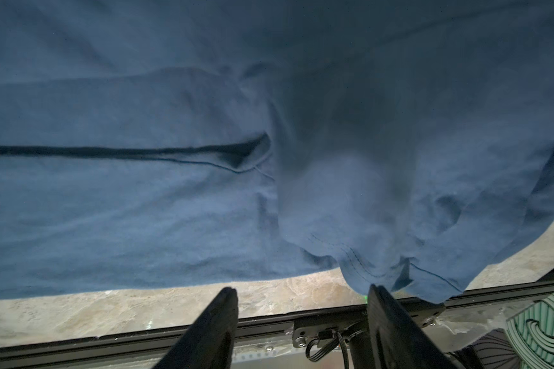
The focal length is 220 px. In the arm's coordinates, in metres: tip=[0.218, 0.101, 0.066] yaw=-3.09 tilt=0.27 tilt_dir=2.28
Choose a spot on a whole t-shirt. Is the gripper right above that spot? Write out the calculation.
Whole t-shirt: pixel (223, 134)
Spot straight below the gripper: (289, 229)
Gap right in the picture ≈ -0.029 m
Gap up in the picture ≈ 0.047 m
Picture right, in the arm's axes = (cos(yaw), sin(yaw)) = (cos(-3.09), sin(-3.09)) = (-0.999, -0.052)
Picture up, in the arm's axes = (-sin(yaw), cos(yaw)) = (0.052, -0.999)
Move = gap right × picture right + gap up × picture up = -0.029 × (-0.999, -0.052) + 0.047 × (0.052, -0.999) = (0.031, -0.045) m
New position = tip + move = (0.218, 0.101) + (0.031, -0.045) = (0.249, 0.056) m
Length of the move = √(0.031² + (-0.045)²) = 0.055 m
Lined up (within 0.02 m)? 0.055 ≥ 0.02, so no
